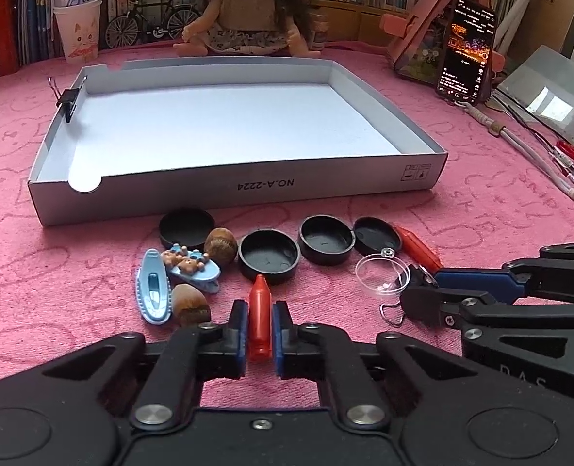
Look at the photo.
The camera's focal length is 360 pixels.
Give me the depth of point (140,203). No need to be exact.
approximately 21 cm
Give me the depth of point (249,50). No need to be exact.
approximately 51 cm
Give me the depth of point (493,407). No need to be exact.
approximately 6 cm
